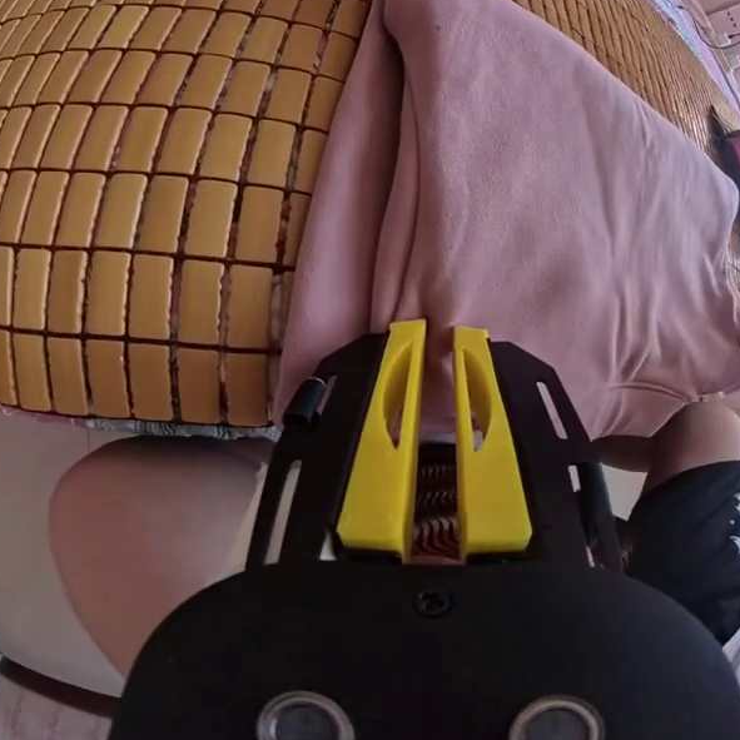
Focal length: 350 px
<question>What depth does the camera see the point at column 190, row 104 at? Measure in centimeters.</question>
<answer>16.8 centimeters from the camera.</answer>
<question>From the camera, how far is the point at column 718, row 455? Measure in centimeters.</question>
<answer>Depth: 34.6 centimeters.</answer>
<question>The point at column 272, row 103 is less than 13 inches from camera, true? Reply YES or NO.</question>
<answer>YES.</answer>
